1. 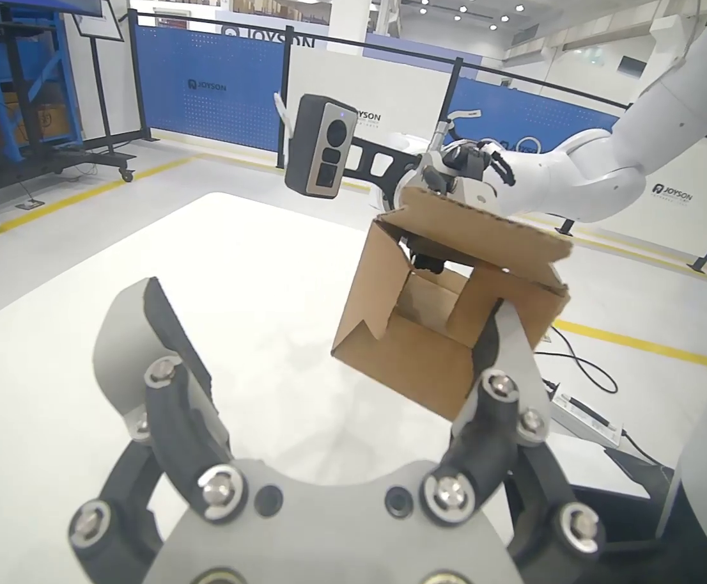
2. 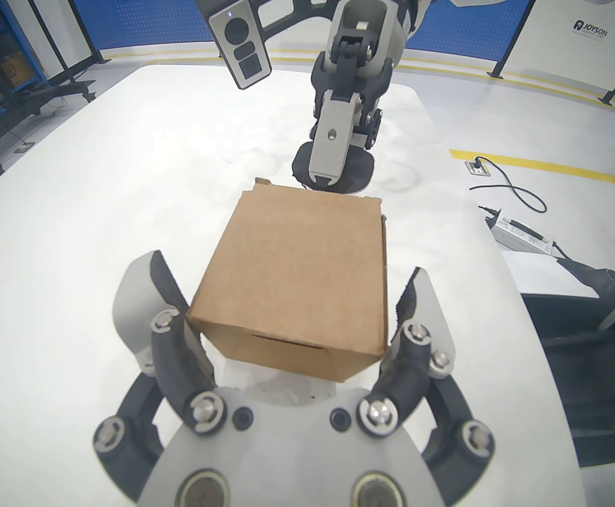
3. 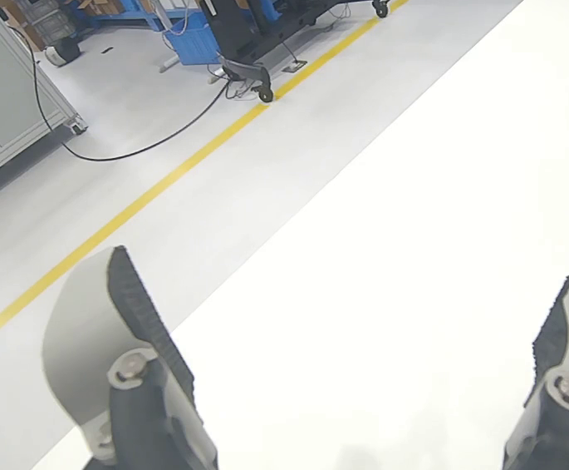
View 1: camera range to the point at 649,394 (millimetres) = 1396
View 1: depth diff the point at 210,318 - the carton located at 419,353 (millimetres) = 250
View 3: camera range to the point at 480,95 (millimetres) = 457
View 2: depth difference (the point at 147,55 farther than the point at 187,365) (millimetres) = 2374
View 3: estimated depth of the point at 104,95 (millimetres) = 3256
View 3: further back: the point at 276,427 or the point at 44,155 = point at 44,155
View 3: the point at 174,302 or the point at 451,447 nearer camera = point at 451,447
